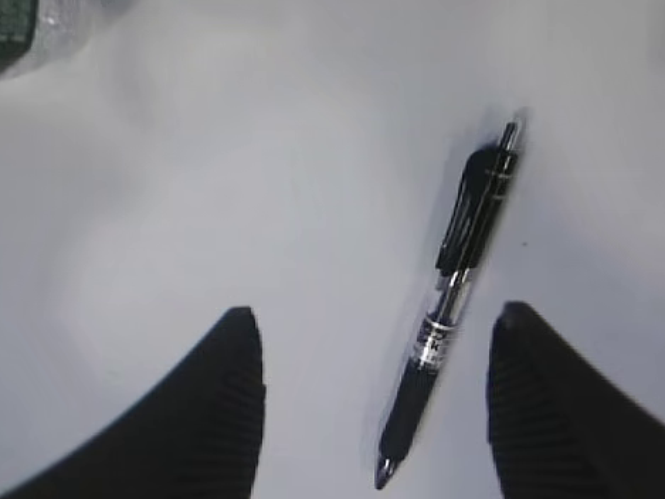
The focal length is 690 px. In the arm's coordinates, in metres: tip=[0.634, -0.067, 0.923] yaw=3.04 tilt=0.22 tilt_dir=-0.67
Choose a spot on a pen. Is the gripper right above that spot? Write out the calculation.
Pen: at (489, 170)
Spot straight below the gripper: (433, 141)
Error right in the picture ≈ 0.020 m
Error up in the picture ≈ -0.007 m
Picture right, in the arm's axes = (cos(yaw), sin(yaw)) = (cos(3.04), sin(3.04)) = (-0.995, 0.101)
Picture up, in the arm's axes = (-sin(yaw), cos(yaw)) = (-0.101, -0.995)
Move = error right × picture right + error up × picture up = 0.020 × (-0.995, 0.101) + (-0.007) × (-0.101, -0.995) = (-0.019, 0.009) m
New position = tip + move = (0.634, -0.067) + (-0.019, 0.009) = (0.615, -0.058) m
Distance to move = √((-0.019)² + 0.009²) = 0.021 m
Lined up (within 0.02 m)? 0.021 ≥ 0.02, so no
